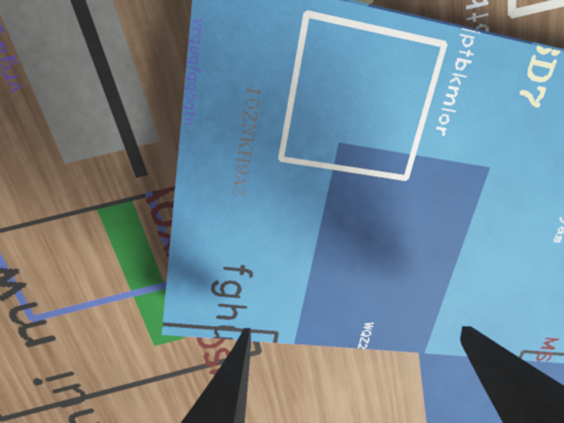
Of the surface at <110, 249> and the book, the fingers are closer to the book.
For alignment with the surface at <109, 335>, the direction of travel is left.
The distance separating the surface at <91, 93> from the fingertips is 0.129 meters.
In the gripper's frame, the surface at <109, 335> sits relative to its pointing line, up or down, at 0.023 meters down.
The range from the camera to the surface at <109, 335> is 0.172 meters.
